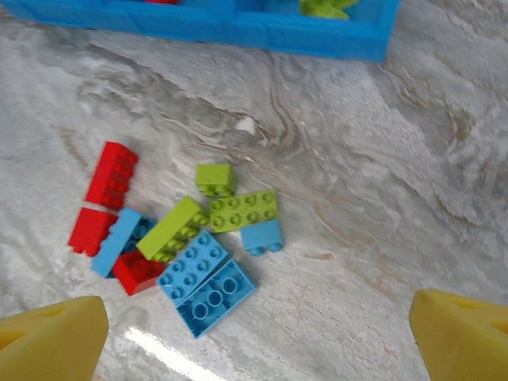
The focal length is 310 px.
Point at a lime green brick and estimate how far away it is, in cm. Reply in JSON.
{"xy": [168, 237], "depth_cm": 26.9}
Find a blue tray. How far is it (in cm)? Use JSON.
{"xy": [265, 24], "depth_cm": 28.4}
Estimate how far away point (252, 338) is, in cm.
26.3
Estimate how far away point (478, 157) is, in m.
0.27
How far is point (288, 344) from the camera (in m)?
0.26
